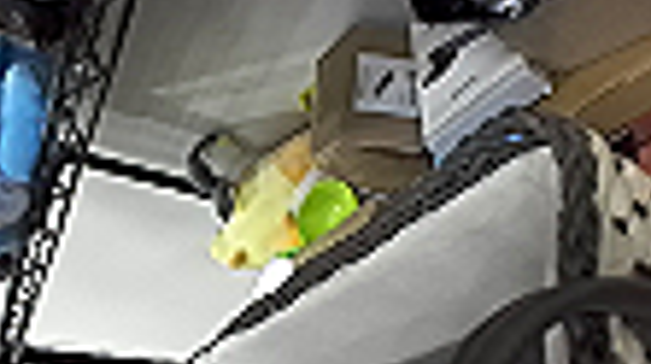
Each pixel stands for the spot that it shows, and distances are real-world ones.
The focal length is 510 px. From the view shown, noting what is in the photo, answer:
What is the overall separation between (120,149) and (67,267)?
1.527ft

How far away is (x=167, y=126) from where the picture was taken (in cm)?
87.4

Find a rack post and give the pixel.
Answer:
[73, 96]

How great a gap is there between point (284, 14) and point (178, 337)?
1192 mm

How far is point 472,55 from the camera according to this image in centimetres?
49.3

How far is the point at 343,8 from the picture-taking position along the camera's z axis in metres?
0.712

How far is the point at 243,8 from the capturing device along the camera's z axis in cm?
70.5

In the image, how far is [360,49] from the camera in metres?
0.653

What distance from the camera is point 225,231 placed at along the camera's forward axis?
0.874 m

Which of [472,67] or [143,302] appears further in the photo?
[143,302]

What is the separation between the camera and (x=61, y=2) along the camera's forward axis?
10.78 inches

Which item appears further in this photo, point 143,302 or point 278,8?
point 143,302

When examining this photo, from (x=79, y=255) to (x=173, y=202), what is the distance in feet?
1.049

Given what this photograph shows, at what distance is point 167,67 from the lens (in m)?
0.774

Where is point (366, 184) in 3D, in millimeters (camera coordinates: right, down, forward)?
(55, 5, 677)

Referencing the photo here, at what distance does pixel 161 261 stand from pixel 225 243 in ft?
1.361

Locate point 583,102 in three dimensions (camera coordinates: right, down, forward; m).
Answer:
(0.217, -0.066, 0.429)

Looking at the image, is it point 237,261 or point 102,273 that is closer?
point 237,261
